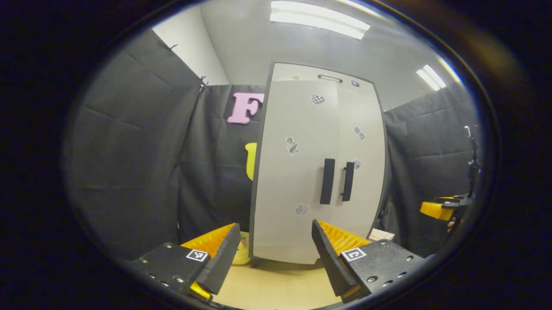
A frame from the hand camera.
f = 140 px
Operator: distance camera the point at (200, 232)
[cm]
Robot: The z-distance from the camera to the point at (200, 232) is 83.7 cm.
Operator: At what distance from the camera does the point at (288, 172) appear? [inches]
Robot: From the viewpoint of this photo, the point at (288, 172) is 17.4 in away.
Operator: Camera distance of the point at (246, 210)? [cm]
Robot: The camera sees the point at (246, 210) at a depth of 94.7 cm.
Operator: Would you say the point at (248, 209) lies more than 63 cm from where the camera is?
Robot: yes
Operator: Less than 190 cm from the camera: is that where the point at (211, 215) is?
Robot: yes
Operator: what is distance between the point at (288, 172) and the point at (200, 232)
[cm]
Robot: The point at (288, 172) and the point at (200, 232) sit about 100.3 cm from each other.
